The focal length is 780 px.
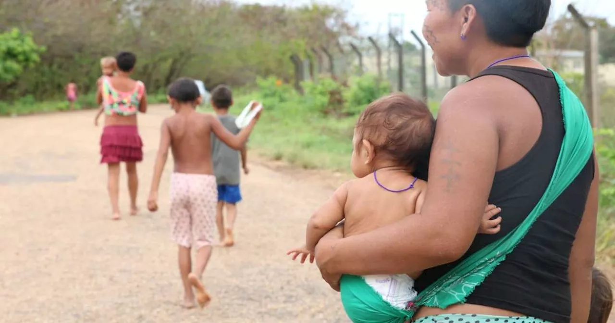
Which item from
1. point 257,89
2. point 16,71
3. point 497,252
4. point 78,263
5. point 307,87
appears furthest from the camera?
point 257,89

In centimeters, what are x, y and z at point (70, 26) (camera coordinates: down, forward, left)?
(-561, 3247, 984)

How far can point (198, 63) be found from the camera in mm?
46594

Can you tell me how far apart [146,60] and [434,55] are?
40.9m

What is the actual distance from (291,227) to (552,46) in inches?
192

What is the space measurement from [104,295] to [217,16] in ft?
129

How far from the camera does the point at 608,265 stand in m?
5.69

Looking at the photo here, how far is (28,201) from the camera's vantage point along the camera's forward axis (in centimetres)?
976

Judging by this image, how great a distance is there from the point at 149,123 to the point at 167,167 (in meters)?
10.8

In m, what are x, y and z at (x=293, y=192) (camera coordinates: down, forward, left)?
(0.42, 10.52, 0.18)

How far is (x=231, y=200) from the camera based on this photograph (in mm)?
7414

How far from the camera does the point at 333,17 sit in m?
39.2

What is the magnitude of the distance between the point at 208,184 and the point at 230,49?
131 feet

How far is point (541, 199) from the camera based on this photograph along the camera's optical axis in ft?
5.97

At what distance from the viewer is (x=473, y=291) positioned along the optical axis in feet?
6.14

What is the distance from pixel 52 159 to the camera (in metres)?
14.3

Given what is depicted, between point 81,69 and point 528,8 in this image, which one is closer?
point 528,8

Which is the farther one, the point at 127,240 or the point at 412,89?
the point at 412,89

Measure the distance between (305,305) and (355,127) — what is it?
3.45 metres

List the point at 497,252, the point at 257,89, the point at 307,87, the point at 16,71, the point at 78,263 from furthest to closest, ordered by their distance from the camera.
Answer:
the point at 257,89
the point at 16,71
the point at 307,87
the point at 78,263
the point at 497,252

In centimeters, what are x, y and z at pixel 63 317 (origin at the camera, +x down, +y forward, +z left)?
(103, 518, 162)

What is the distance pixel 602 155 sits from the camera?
6.64 metres

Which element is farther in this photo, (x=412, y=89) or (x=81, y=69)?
(x=81, y=69)
